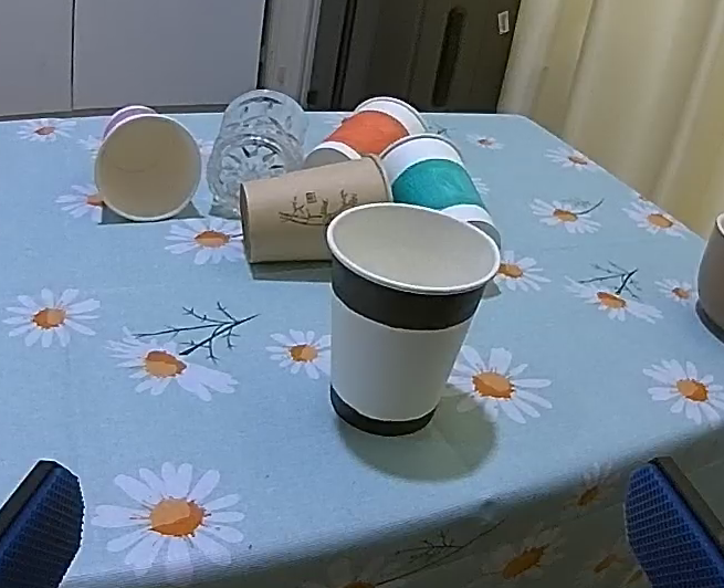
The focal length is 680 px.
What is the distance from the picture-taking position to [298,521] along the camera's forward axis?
270mm

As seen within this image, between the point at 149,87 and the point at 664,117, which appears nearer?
the point at 664,117

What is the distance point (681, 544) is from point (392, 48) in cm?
137.8

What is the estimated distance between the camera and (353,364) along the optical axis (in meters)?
0.301

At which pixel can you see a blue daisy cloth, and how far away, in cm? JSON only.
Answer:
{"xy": [2, 379], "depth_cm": 30.5}

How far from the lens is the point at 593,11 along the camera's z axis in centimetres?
123.6

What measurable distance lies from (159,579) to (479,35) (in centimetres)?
138.4

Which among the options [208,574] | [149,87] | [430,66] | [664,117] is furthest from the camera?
[149,87]

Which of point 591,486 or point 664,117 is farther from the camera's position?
point 664,117

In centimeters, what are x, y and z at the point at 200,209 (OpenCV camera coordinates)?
(-11.7, -6.1, 48.3)

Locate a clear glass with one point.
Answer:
(259, 147)

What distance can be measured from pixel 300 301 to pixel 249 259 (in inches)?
1.83

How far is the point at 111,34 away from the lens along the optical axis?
1570 millimetres

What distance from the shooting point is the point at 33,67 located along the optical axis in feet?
5.019

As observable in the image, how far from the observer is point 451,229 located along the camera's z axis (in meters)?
0.316

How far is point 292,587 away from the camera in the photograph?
0.265 metres

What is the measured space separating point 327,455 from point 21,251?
24.7 centimetres

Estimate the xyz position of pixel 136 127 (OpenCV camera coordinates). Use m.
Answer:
(-0.150, -0.110, 0.429)

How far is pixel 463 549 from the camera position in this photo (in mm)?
303
